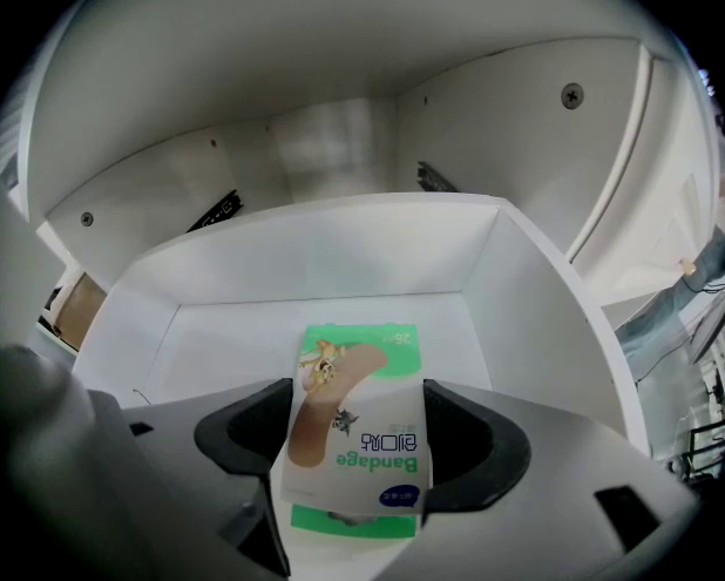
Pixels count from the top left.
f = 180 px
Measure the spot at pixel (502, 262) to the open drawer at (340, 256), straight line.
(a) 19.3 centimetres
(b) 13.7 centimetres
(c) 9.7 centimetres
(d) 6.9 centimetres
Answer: c
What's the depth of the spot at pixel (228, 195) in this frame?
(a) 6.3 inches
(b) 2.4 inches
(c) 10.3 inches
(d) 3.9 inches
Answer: c
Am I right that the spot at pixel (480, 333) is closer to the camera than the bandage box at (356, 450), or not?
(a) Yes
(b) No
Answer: b
